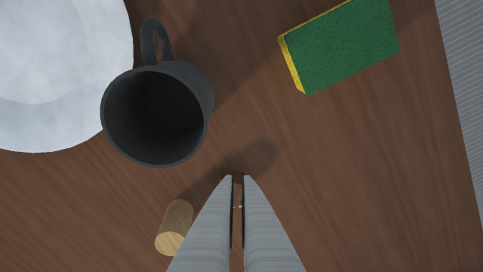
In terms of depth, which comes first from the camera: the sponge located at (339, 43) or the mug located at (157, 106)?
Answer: the sponge
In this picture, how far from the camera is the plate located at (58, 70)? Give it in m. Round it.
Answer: approximately 0.26 metres
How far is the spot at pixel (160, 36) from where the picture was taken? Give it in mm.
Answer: approximately 227 millimetres
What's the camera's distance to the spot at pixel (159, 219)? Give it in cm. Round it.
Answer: approximately 34 centimetres
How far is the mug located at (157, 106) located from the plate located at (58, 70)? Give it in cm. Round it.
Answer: approximately 11 centimetres
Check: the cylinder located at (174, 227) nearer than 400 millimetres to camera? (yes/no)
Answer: yes
